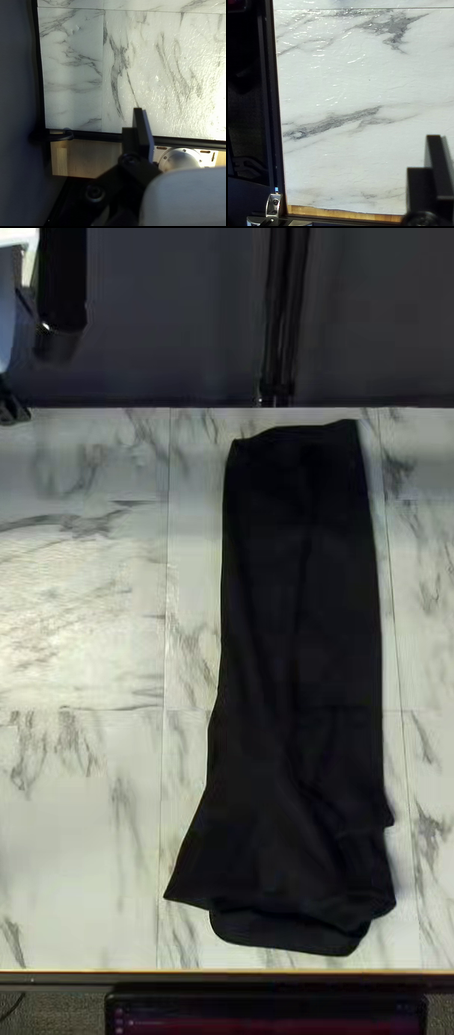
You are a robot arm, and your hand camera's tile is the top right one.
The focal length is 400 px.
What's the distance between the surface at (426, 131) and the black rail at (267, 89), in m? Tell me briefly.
The Euclidean distance from the surface at (426, 131) to the black rail at (267, 89) measures 0.222 m.
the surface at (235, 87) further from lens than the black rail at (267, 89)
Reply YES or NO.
YES
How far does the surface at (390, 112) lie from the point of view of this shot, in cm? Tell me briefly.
The z-distance from the camera to the surface at (390, 112) is 51.8 cm.
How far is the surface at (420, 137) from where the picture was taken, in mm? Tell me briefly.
The camera sees the surface at (420, 137) at a depth of 513 mm.
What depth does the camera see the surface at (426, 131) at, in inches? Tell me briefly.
Relative to the camera, the surface at (426, 131) sits at a depth of 20.1 in.
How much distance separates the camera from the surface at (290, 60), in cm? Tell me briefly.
The distance from the camera to the surface at (290, 60) is 54.3 cm.
